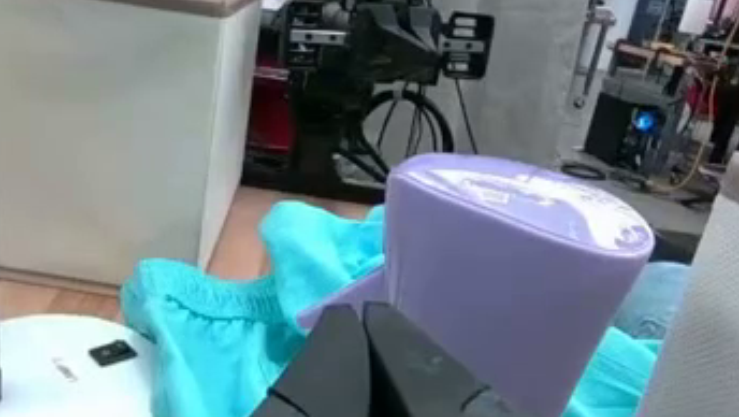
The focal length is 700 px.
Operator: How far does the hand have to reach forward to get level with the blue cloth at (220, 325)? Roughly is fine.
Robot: approximately 11 in
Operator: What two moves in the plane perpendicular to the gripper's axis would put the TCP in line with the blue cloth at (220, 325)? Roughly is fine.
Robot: left: 2 in, then down: 6 in
